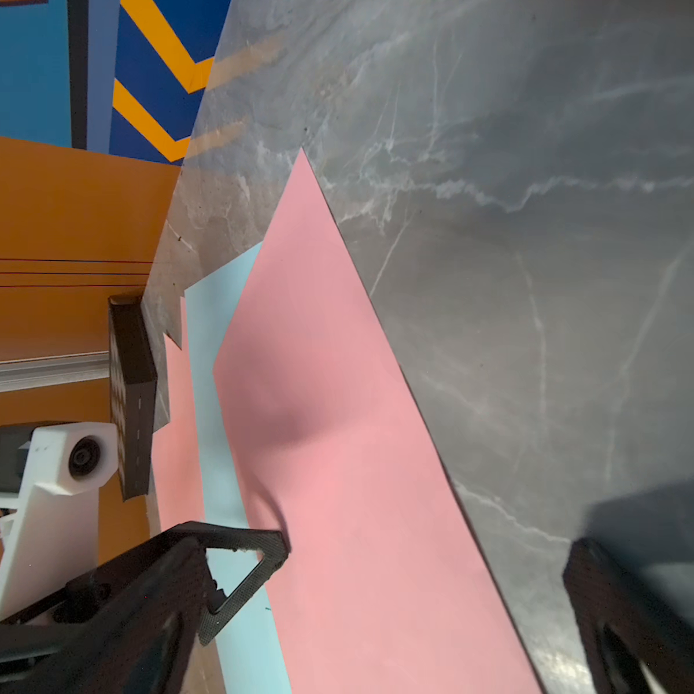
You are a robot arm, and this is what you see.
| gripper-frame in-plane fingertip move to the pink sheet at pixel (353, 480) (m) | 0.016 to the left, then 0.045 down |
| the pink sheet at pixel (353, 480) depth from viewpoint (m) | 0.177 |
